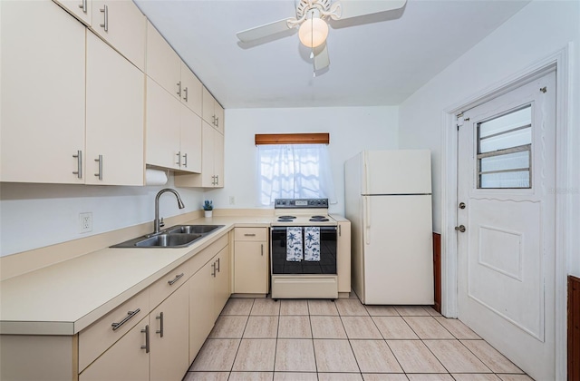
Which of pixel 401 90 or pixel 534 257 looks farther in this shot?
pixel 401 90

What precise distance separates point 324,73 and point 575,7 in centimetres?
156

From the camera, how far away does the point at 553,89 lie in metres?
1.31

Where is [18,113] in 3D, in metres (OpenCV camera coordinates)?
(-0.98, -0.28, 0.78)

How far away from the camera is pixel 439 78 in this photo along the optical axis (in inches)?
86.9

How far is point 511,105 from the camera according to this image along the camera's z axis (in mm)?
1571

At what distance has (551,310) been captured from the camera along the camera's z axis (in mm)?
1316

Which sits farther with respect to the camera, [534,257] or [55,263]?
[534,257]

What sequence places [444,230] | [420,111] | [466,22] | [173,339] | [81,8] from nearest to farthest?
[81,8] < [173,339] < [466,22] < [444,230] < [420,111]

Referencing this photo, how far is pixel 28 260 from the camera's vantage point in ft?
3.37

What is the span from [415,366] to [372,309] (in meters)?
0.71

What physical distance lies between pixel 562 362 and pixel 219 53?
3070 millimetres

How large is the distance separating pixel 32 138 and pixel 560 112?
252 centimetres

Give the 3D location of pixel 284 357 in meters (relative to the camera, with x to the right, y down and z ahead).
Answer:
(-0.04, 1.25, 1.63)

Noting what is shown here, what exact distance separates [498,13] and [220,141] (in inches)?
111

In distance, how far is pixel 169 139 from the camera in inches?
68.2

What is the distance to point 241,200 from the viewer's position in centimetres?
311

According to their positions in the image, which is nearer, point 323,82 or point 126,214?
point 126,214

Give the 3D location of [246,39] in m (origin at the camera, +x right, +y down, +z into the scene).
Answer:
(-0.27, -0.95, 1.36)

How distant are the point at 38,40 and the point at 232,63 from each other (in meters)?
1.35

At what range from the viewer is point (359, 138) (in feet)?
10.1

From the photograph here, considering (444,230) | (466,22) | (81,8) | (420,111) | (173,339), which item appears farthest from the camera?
(420,111)

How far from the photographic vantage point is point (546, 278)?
134 cm
